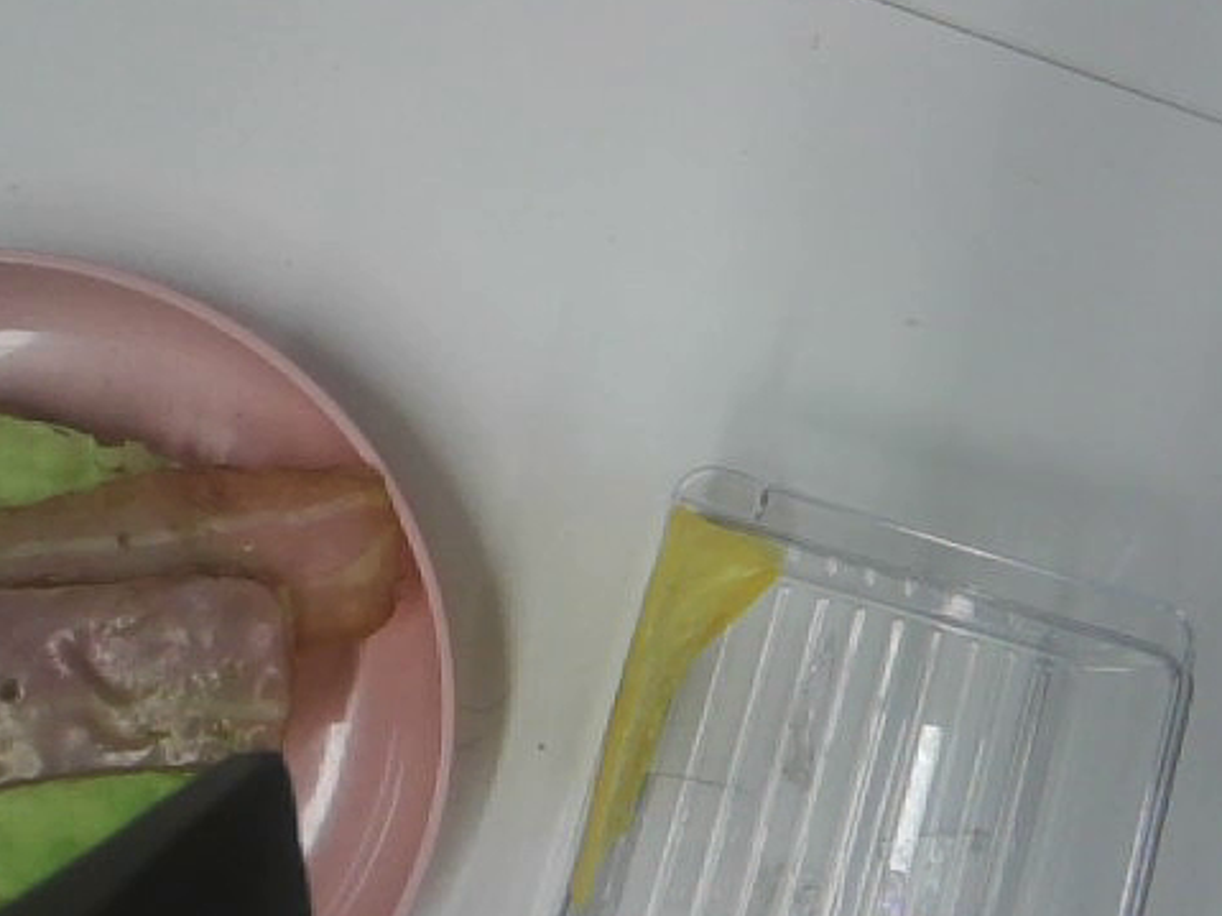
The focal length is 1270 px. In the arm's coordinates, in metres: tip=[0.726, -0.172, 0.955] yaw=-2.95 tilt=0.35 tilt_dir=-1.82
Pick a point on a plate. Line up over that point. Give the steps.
Plate: at (72, 343)
Where the gripper would land: (617, 564)
Gap right in the image ≈ -0.129 m
Gap up in the image ≈ 0.055 m
Image right, in the arm's axes = (cos(yaw), sin(yaw)) = (cos(-2.95), sin(-2.95)) = (-0.982, -0.190)
Image up, in the arm's axes = (-sin(yaw), cos(yaw)) = (0.190, -0.982)
Move = gap right · image right + gap up · image up = -0.129 · (-0.982, -0.190) + 0.055 · (0.190, -0.982) = (0.137, -0.030) m
Target = tip + move = (0.726, -0.172) + (0.137, -0.030) = (0.863, -0.202) m
Length of the move = √(0.137² + (-0.030)²) = 0.140 m
Lined up before the move (within 0.02 m)? 0.140 ≥ 0.02, so no
